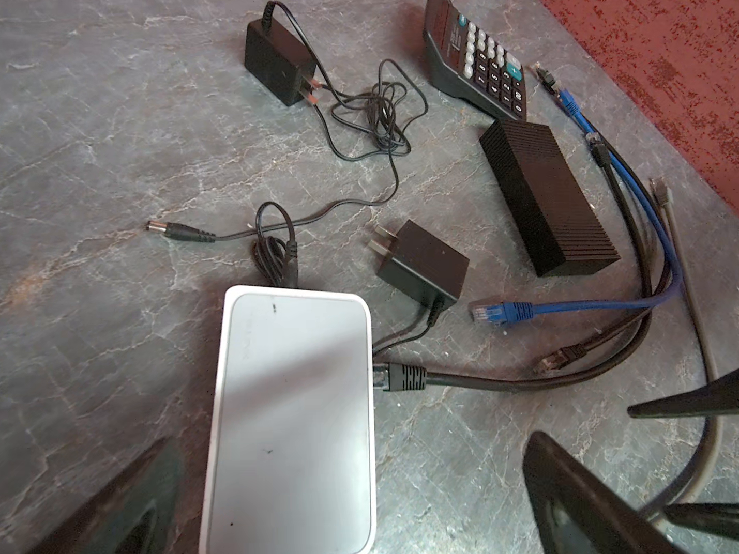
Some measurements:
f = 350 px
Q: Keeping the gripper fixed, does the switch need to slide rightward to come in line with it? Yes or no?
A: Yes
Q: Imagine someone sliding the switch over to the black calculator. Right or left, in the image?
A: Right
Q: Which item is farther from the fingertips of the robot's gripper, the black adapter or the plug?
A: The black adapter
